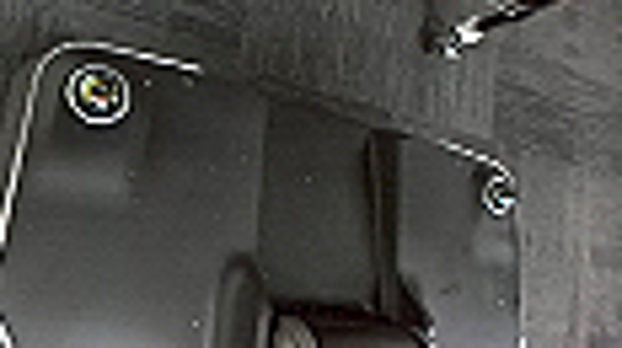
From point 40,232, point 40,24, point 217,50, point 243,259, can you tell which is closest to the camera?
point 40,232

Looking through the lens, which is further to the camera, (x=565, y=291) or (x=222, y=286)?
(x=565, y=291)

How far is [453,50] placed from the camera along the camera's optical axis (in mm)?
1015

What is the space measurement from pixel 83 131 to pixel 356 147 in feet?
1.13

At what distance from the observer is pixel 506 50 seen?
117.4 centimetres

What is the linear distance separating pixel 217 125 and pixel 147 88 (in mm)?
78

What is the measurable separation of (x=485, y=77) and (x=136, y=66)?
0.88 metres

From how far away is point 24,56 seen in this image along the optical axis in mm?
647

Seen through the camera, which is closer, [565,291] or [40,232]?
[40,232]

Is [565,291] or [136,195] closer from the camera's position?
[136,195]

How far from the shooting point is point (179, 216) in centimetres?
45.6

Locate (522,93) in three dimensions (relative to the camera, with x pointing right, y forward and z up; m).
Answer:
(0.510, 1.195, 0.193)

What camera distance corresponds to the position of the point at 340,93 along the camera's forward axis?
3.013 ft

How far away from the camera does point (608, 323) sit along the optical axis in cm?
130.5

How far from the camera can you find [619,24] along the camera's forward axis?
143.8cm

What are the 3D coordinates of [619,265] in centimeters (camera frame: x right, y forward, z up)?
(85.0, 135.3, -25.3)

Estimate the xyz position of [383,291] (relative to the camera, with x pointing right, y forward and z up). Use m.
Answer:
(0.087, 0.581, -0.143)

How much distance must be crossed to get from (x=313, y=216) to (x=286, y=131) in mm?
110

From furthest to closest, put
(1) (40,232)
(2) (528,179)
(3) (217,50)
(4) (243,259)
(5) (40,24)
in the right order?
1. (2) (528,179)
2. (3) (217,50)
3. (5) (40,24)
4. (4) (243,259)
5. (1) (40,232)

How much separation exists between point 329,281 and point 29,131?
1.137 ft

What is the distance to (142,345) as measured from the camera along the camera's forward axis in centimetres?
41.3

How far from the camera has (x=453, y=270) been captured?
631 millimetres

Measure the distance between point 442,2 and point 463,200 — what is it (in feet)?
1.90
